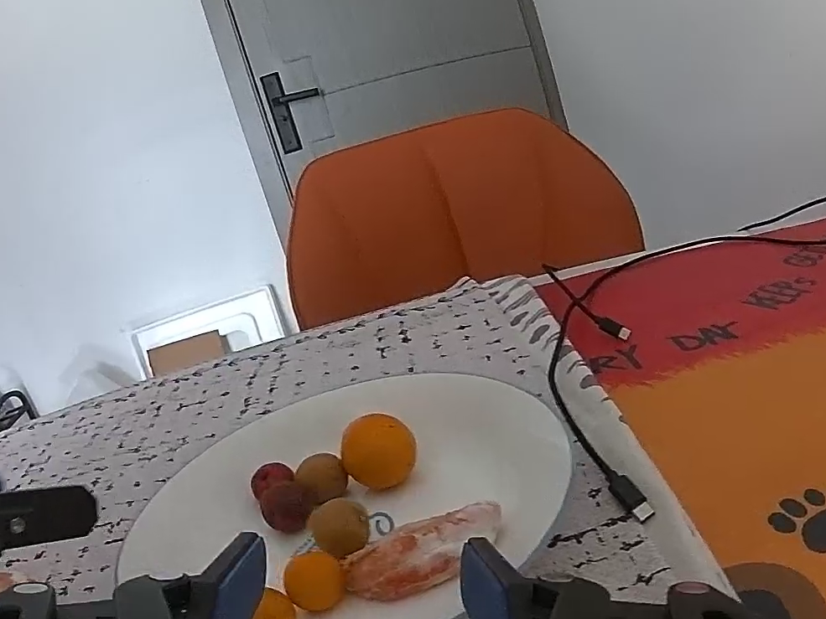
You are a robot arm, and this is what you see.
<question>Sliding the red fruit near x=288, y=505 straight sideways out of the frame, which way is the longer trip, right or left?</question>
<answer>right</answer>
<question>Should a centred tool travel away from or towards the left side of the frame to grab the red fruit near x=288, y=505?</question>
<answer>towards</answer>
